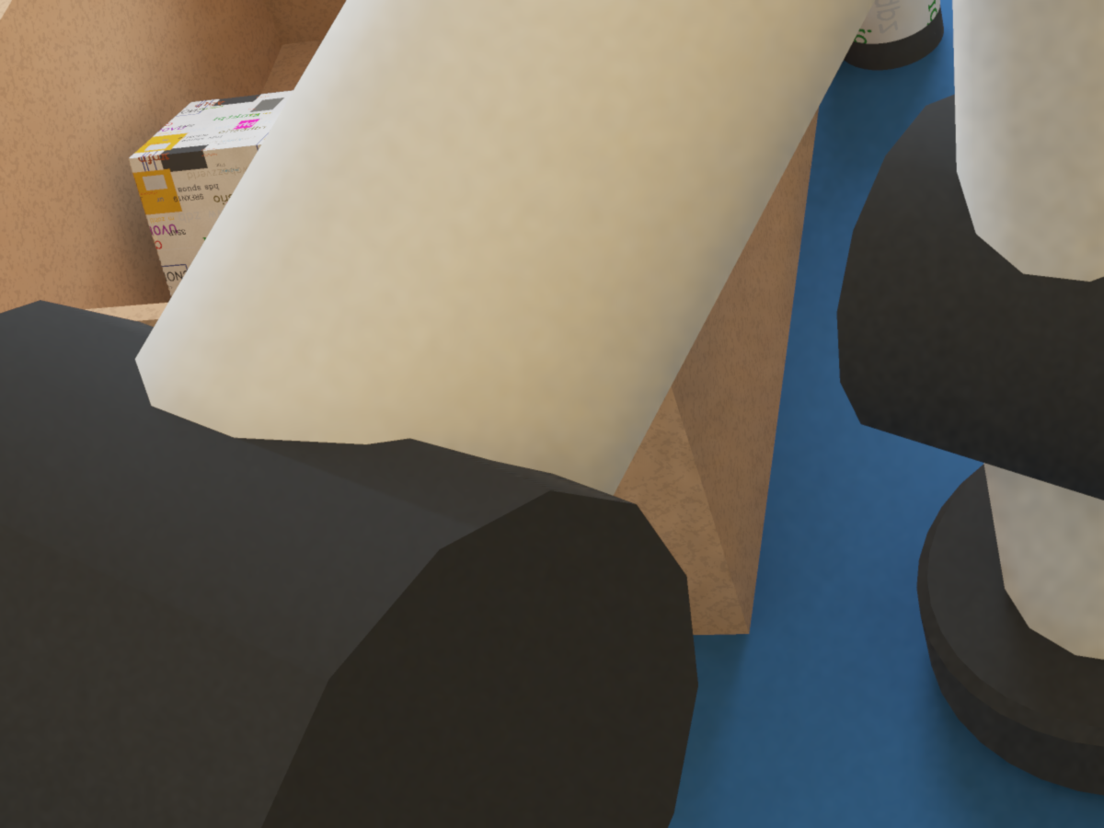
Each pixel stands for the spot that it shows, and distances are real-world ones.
The vector from pixel [206, 271] to pixel [773, 448] has a length of 0.465 metres.
The vector from pixel [960, 355] to pixel [5, 235] has a length of 0.421 metres.
The vector from pixel [993, 379] to pixel [685, 511] has a length of 0.152 metres.
Of pixel [685, 511] and pixel [960, 355], the one in front from the camera's view is pixel [960, 355].
Between pixel [5, 235] and pixel [206, 271], the one lying at greater depth is pixel [5, 235].
